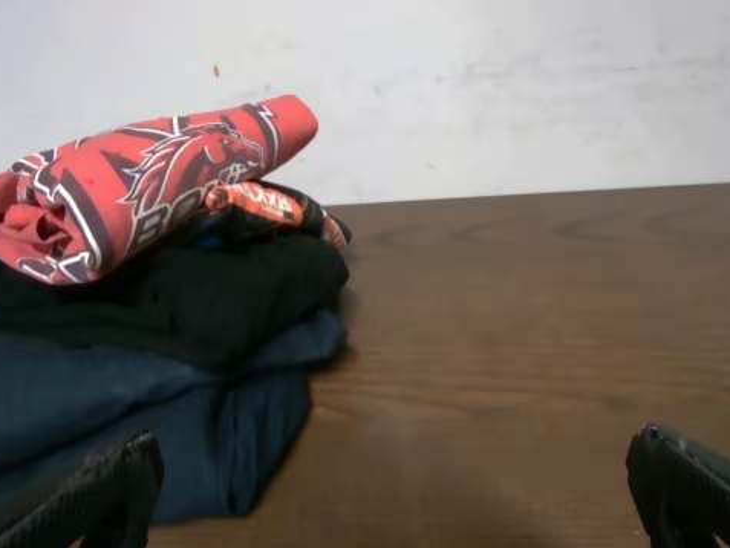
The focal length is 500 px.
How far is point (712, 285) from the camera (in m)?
0.419
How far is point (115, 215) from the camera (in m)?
0.243
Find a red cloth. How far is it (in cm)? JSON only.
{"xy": [89, 198], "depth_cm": 23.8}
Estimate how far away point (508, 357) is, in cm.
35.9
